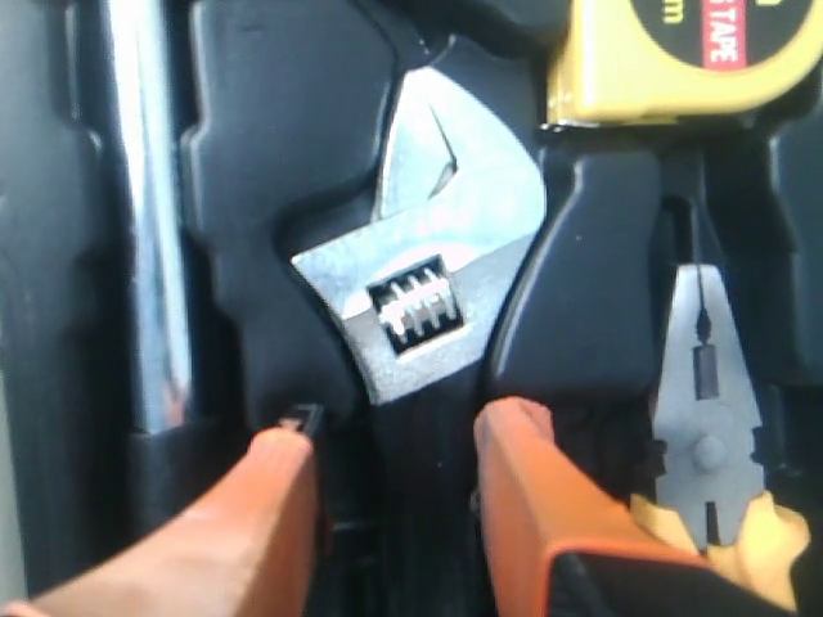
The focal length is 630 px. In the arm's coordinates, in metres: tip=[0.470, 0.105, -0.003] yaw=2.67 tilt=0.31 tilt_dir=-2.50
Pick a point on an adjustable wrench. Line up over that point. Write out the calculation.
Adjustable wrench: pixel (423, 296)
Where the gripper would land: (406, 449)
Error right in the picture ≈ 0.002 m
Error up in the picture ≈ 0.029 m
Picture right, in the arm's axes = (cos(yaw), sin(yaw)) = (cos(2.67), sin(2.67)) = (-0.891, 0.454)
Picture up, in the arm's axes = (-sin(yaw), cos(yaw)) = (-0.454, -0.891)
Move = error right * picture right + error up * picture up = 0.002 * (-0.891, 0.454) + 0.029 * (-0.454, -0.891) = (-0.015, -0.025) m
Goal = tip + move = (0.470, 0.105) + (-0.015, -0.025) = (0.455, 0.080) m
Length of the move = sqrt((-0.015)^2 + (-0.025)^2) = 0.029 m
Lined up already (within 0.02 m)? 0.029 >= 0.02, so no
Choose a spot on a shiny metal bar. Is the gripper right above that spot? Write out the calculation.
Shiny metal bar: pixel (142, 220)
Where the gripper would land: (406, 449)
Error right in the picture ≈ -0.045 m
Error up in the picture ≈ 0.042 m
Picture right, in the arm's axes = (cos(yaw), sin(yaw)) = (cos(2.67), sin(2.67)) = (-0.891, 0.454)
Picture up, in the arm's axes = (-sin(yaw), cos(yaw)) = (-0.454, -0.891)
Move = error right * picture right + error up * picture up = -0.045 * (-0.891, 0.454) + 0.042 * (-0.454, -0.891) = (0.021, -0.058) m
Goal = tip + move = (0.470, 0.105) + (0.021, -0.058) = (0.491, 0.047) m
Length of the move = sqrt(0.021^2 + (-0.058)^2) = 0.062 m
Lined up (within 0.02 m)? 0.062 >= 0.02, so no
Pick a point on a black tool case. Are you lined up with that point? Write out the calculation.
Black tool case: pixel (257, 154)
Where the gripper would land: (406, 449)
Error right in the picture ≈ -0.027 m
Error up in the picture ≈ 0.053 m
Picture right, in the arm's axes = (cos(yaw), sin(yaw)) = (cos(2.67), sin(2.67)) = (-0.891, 0.454)
Picture up, in the arm's axes = (-sin(yaw), cos(yaw)) = (-0.454, -0.891)
Move = error right * picture right + error up * picture up = -0.027 * (-0.891, 0.454) + 0.053 * (-0.454, -0.891) = (0.000, -0.059) m
Goal = tip + move = (0.470, 0.105) + (0.000, -0.059) = (0.470, 0.046) m
Length of the move = sqrt(0.000^2 + (-0.059)^2) = 0.059 m
Lined up (within 0.02 m)? 0.059 >= 0.02, so no
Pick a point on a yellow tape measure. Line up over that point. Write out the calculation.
Yellow tape measure: pixel (682, 52)
Where the gripper would land: (406, 449)
Error right in the picture ≈ 0.047 m
Error up in the picture ≈ 0.073 m
Picture right, in the arm's axes = (cos(yaw), sin(yaw)) = (cos(2.67), sin(2.67)) = (-0.891, 0.454)
Picture up, in the arm's axes = (-sin(yaw), cos(yaw)) = (-0.454, -0.891)
Move = error right * picture right + error up * picture up = 0.047 * (-0.891, 0.454) + 0.073 * (-0.454, -0.891) = (-0.075, -0.044) m
Goal = tip + move = (0.470, 0.105) + (-0.075, -0.044) = (0.395, 0.061) m
Length of the move = sqrt((-0.075)^2 + (-0.044)^2) = 0.087 m
Lined up already (within 0.02 m)? 0.087 >= 0.02, so no
